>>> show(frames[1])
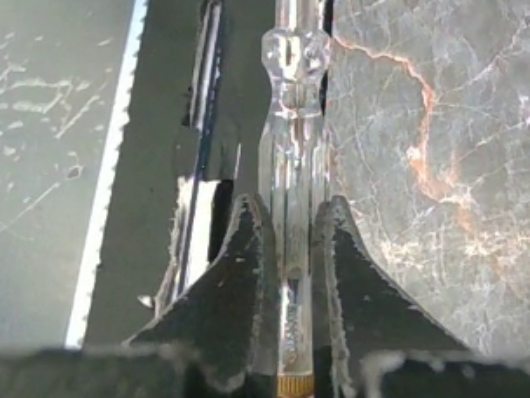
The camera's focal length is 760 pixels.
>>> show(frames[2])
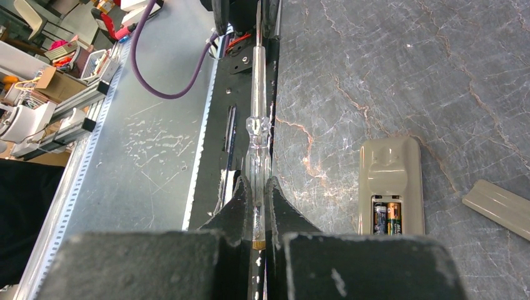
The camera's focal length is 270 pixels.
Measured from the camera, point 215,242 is 3.4 cm away.
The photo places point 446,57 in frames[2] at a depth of 25.5 cm.
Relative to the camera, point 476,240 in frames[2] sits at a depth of 19.4 cm.
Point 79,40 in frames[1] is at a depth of 44.5 cm.
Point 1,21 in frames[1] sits 50.3 cm from the camera.
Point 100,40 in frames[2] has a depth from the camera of 354.3 cm.
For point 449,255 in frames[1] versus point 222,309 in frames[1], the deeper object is point 449,255 in frames[1].
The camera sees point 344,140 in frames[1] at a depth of 31.8 cm.
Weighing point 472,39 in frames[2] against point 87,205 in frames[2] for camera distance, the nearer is point 472,39 in frames[2].
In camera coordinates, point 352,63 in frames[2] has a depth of 31.2 cm.
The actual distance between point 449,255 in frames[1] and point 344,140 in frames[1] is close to 7.1 cm.
